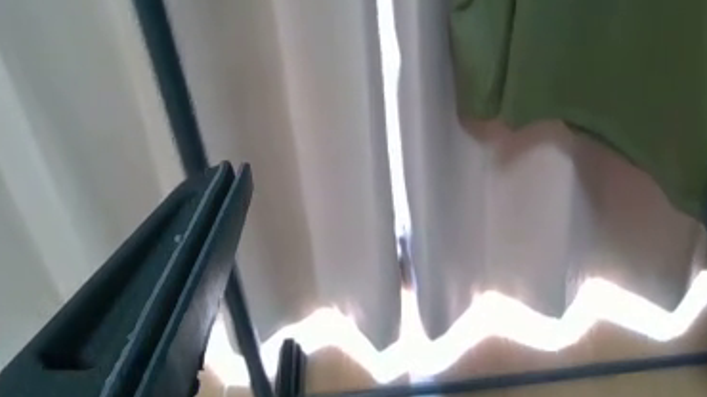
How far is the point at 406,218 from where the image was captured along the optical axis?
82.0 cm

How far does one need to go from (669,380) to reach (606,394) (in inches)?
3.76

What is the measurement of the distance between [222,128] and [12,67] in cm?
22.4

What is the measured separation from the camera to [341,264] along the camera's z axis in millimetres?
896

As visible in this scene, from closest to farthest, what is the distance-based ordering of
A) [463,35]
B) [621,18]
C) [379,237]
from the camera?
[621,18] < [463,35] < [379,237]

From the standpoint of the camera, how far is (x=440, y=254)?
33.22 inches

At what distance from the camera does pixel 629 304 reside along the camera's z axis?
2.982 ft

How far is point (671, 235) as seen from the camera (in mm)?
824

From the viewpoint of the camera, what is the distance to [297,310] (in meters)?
0.97

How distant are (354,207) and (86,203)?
1.090 ft

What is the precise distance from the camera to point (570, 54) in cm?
58.5

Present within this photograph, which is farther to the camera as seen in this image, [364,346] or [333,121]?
[364,346]

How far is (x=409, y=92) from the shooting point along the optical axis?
0.70 metres

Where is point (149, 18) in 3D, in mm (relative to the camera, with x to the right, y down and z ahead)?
(-151, -135, 483)

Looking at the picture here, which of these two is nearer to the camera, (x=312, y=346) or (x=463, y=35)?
(x=463, y=35)

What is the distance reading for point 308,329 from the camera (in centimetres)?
98.4

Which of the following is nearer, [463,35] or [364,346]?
[463,35]

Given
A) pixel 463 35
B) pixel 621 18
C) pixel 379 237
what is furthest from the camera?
pixel 379 237

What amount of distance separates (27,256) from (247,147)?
14.47 inches

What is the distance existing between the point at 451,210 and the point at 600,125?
25.4 cm

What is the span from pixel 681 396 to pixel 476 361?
0.29m

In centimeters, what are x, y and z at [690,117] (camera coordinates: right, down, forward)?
(27.9, -6.8, 49.0)

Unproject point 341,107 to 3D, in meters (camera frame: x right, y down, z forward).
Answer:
(-0.015, -0.106, 0.732)
